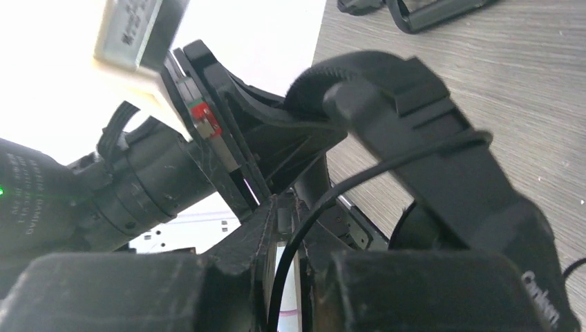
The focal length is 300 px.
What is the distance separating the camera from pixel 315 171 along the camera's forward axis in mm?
234

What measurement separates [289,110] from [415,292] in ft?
0.562

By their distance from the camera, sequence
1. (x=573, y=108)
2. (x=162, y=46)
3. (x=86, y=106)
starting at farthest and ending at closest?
1. (x=86, y=106)
2. (x=573, y=108)
3. (x=162, y=46)

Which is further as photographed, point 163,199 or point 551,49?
point 551,49

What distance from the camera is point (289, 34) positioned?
0.668 metres

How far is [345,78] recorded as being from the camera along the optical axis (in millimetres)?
128

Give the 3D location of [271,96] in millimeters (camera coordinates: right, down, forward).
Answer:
(-12, -49, 200)

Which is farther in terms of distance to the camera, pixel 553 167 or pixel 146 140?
pixel 553 167

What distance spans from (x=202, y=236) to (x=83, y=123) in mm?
363

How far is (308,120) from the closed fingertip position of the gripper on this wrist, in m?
0.068

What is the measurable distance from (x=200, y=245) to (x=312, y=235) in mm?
384

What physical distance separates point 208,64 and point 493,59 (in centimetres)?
30.1

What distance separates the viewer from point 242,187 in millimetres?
179

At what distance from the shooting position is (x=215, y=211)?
0.462 m

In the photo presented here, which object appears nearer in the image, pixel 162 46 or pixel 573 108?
pixel 162 46

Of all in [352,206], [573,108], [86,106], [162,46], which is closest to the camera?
[162,46]

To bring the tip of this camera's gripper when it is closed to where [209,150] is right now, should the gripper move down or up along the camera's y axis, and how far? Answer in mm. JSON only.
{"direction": "up", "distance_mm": 27}

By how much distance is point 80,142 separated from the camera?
0.595 metres

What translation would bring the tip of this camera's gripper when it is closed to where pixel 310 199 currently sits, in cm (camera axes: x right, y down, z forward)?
(2.0, 0.6, 9.5)

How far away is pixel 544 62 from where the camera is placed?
0.268 m

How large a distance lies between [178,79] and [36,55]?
1.776ft

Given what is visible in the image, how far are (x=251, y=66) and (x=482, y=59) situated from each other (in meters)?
0.472

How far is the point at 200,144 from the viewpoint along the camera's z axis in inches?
5.58

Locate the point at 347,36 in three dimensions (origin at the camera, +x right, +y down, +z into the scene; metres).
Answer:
(0.103, -0.234, 0.522)

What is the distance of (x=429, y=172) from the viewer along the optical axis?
9.8 cm

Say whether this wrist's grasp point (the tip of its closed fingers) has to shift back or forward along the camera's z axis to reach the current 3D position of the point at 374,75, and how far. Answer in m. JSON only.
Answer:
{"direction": "back", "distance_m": 0.032}

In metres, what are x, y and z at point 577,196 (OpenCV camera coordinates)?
(0.242, 0.023, 0.249)
